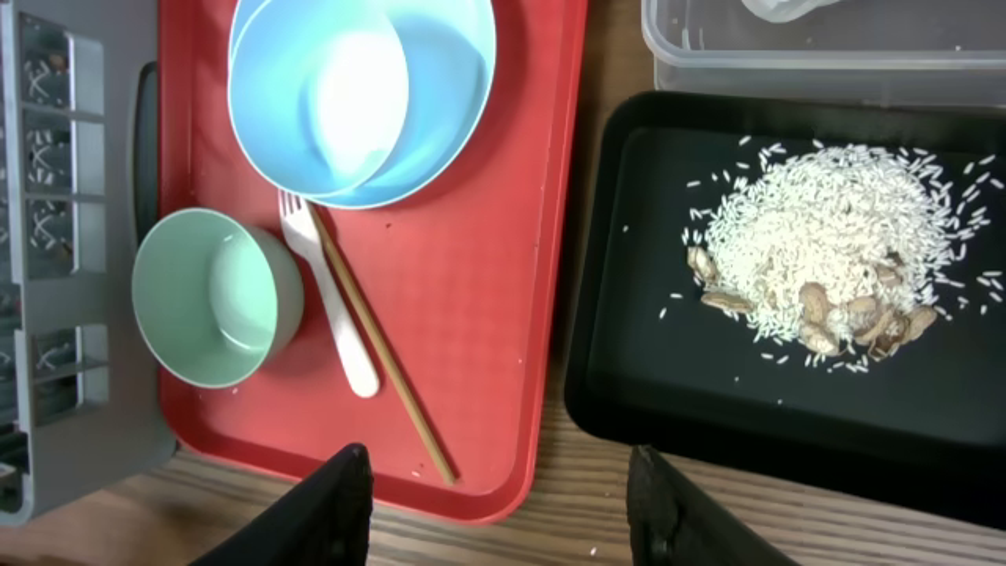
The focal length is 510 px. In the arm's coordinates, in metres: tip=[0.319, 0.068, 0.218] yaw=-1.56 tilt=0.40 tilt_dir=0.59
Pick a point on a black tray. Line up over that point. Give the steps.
Black tray: pixel (629, 315)
Going straight down, the gripper lands at: (583, 308)
Error right in the picture ≈ 0.027 m
Error up in the picture ≈ -0.005 m
Picture right, in the arm's axes = (cos(yaw), sin(yaw)) = (cos(-1.56), sin(-1.56)) = (0.011, -1.000)
Picture up, in the arm's axes = (-sin(yaw), cos(yaw)) = (1.000, 0.011)
Move = error right × picture right + error up × picture up = 0.027 × (0.011, -1.000) + (-0.005) × (1.000, 0.011) = (-0.005, -0.027) m
New position = tip + move = (0.319, 0.068) + (-0.005, -0.027) = (0.314, 0.041) m
Distance to move = √((-0.005)² + (-0.027)²) = 0.027 m
Already lined up (within 0.02 m)? 0.027 ≥ 0.02, so no
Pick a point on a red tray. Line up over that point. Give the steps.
Red tray: pixel (519, 236)
Going straight down, the gripper lands at: (583, 308)
Error right in the picture ≈ -0.041 m
Error up in the picture ≈ 0.041 m
Picture right, in the arm's axes = (cos(yaw), sin(yaw)) = (cos(-1.56), sin(-1.56)) = (0.011, -1.000)
Picture up, in the arm's axes = (-sin(yaw), cos(yaw)) = (1.000, 0.011)
Move = error right × picture right + error up × picture up = -0.041 × (0.011, -1.000) + 0.041 × (1.000, 0.011) = (0.041, 0.041) m
New position = tip + move = (0.319, 0.068) + (0.041, 0.041) = (0.360, 0.109) m
Distance to move = √(0.041² + 0.041²) = 0.058 m
Already lined up (within 0.02 m)? 0.058 ≥ 0.02, so no
